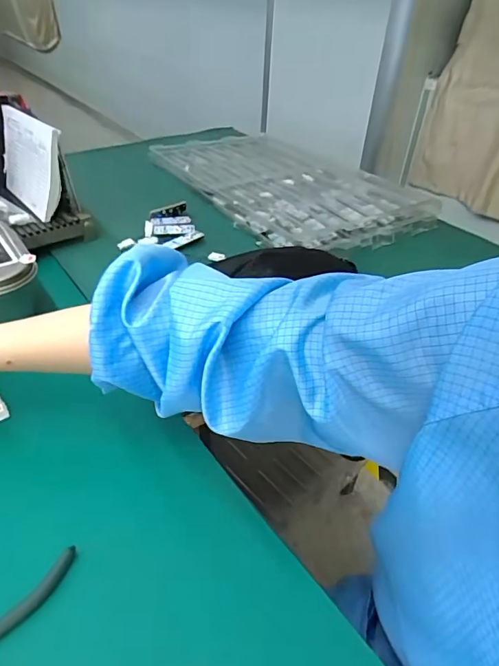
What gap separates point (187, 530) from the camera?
1.189 ft

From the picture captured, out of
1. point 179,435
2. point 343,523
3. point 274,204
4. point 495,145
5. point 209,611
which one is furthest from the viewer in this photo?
point 495,145

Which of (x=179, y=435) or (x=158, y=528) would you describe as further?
(x=179, y=435)

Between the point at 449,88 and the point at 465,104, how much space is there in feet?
0.299

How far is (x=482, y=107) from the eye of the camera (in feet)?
4.671

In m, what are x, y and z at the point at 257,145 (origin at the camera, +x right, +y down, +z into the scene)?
(0.019, -0.442, 1.037)

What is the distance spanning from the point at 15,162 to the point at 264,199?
1.382ft

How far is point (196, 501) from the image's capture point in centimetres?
37.9

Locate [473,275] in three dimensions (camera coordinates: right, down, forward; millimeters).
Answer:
(122, -31, 239)

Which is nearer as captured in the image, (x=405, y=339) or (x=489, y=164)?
(x=405, y=339)

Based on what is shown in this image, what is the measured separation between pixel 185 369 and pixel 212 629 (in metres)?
0.185

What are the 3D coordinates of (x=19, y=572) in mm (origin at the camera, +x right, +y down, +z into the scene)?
(-168, 174, 321)

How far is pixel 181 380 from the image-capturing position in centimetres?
32.5

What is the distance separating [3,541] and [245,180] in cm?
69.9

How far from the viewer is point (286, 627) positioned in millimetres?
315

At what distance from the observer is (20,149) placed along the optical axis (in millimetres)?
694

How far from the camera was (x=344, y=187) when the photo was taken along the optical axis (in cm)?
87.0

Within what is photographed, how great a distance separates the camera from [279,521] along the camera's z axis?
2.757 ft

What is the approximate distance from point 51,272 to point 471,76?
1485 mm

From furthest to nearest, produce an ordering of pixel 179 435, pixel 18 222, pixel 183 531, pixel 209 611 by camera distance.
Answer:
pixel 18 222 → pixel 179 435 → pixel 183 531 → pixel 209 611

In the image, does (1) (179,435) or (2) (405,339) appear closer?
(2) (405,339)

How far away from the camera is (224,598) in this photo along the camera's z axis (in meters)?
0.328

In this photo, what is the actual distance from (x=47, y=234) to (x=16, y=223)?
4.7cm
